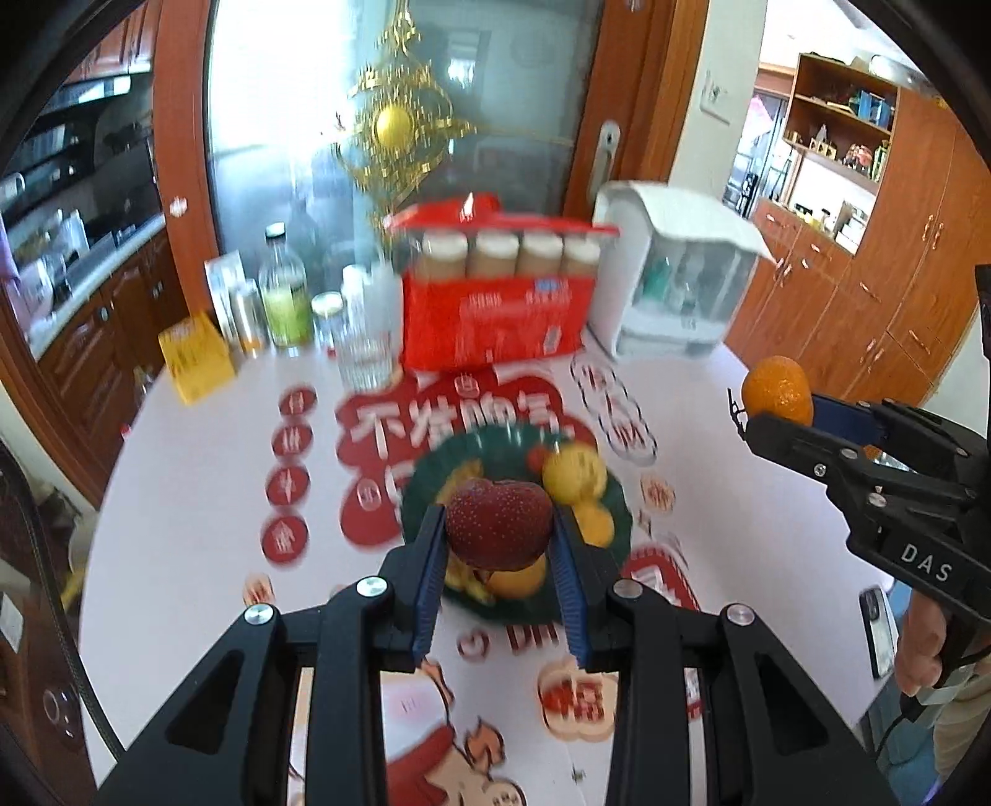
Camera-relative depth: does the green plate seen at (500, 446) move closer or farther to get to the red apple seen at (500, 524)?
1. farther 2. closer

2

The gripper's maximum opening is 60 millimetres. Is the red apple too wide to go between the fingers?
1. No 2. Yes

1

